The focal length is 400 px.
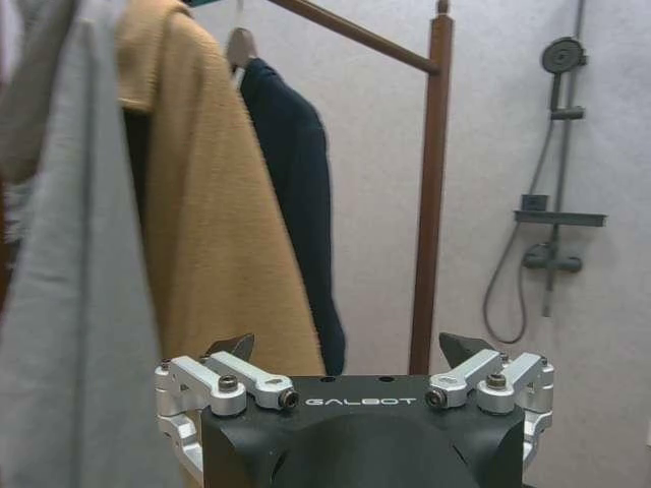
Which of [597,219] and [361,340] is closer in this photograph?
[597,219]

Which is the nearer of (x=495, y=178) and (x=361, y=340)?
(x=495, y=178)

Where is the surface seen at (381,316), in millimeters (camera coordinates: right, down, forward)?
(243, 301, 1781)

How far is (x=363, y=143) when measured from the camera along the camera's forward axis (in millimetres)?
1784

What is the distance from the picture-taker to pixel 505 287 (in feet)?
5.039

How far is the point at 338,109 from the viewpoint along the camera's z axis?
6.013 ft

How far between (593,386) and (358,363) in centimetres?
91.1

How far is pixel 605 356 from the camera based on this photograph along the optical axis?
1.395m

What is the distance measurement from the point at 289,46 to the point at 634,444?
2150mm

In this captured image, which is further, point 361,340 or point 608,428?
point 361,340

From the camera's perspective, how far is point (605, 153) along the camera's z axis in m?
1.366

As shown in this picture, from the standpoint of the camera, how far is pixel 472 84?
155.6 cm

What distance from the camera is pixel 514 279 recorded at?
1.519 m

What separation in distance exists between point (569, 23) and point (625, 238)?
77.3 centimetres

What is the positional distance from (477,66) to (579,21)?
34.0cm

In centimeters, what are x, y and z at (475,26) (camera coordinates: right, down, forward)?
(57.4, -86.0, 153.9)

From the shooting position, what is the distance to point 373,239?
1.782m
